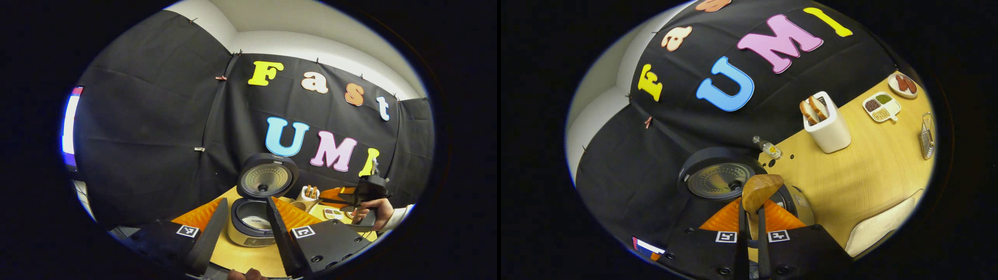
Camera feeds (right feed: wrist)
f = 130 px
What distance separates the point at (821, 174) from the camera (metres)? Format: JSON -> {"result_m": 0.412}
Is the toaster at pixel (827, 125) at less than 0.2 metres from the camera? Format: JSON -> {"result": false}
